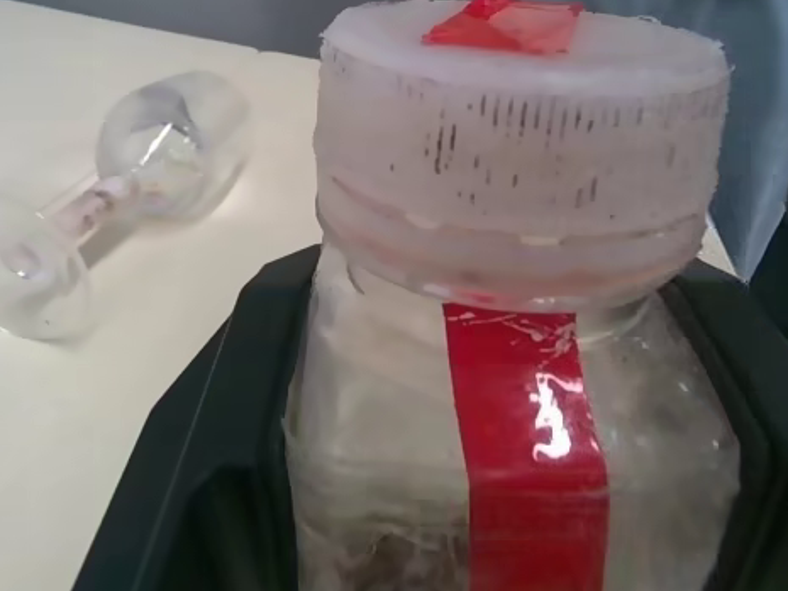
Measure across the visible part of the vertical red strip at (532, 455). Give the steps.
True size ≈ 1.2 cm
Edge pixels: (467, 461), (600, 449)
Size in the image = √((600 − 467)² + (461 − 449)²) = 134 px
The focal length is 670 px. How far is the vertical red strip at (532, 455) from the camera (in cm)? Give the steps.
Distance from the camera = focal length × true size / size in the image = 670 × 1.2 / 134 = 6.0 cm
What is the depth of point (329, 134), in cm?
6.5
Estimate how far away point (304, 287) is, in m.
0.076
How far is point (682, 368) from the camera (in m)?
0.067
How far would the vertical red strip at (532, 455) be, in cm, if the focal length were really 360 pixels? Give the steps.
Distance from the camera = focal length × true size / size in the image = 360 × 1.2 / 134 = 3.2 cm
